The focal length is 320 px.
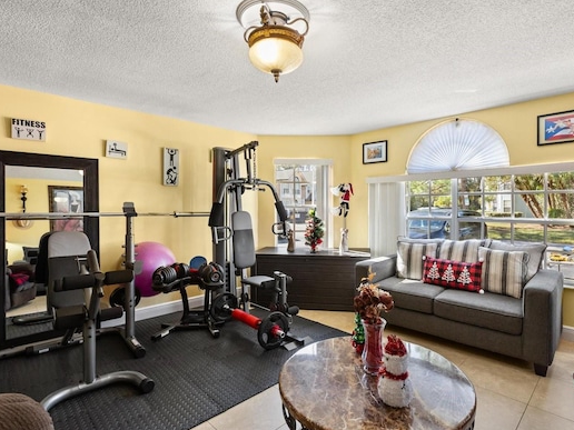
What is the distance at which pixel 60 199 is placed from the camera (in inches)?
131

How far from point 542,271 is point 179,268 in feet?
11.4

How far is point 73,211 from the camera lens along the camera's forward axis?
11.2ft

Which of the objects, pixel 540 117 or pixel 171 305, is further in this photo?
pixel 171 305

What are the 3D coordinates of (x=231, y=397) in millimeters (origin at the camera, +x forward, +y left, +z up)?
(2266, 367, -1252)

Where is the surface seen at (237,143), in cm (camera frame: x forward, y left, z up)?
(460, 68, 102)

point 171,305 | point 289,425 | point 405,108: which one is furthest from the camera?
point 171,305

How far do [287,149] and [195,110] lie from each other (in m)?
1.54

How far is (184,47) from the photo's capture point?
2.20m

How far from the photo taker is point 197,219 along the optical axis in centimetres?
429

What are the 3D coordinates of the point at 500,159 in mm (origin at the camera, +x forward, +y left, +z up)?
(3301, -2354, 613)

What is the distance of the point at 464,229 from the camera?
143 inches

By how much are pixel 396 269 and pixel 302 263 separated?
1.16m

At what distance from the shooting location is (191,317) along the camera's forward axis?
359 centimetres

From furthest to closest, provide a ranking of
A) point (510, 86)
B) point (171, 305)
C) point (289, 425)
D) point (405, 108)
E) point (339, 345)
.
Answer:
point (171, 305) → point (405, 108) → point (510, 86) → point (339, 345) → point (289, 425)

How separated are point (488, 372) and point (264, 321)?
6.12 ft

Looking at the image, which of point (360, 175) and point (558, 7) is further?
point (360, 175)

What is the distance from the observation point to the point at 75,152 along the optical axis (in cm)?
340

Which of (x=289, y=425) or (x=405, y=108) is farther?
(x=405, y=108)

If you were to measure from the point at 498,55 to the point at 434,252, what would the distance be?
198cm

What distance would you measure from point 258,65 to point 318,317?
9.44 ft

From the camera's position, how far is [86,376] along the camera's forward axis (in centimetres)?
234

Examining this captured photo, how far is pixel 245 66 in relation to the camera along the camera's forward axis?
8.13 feet
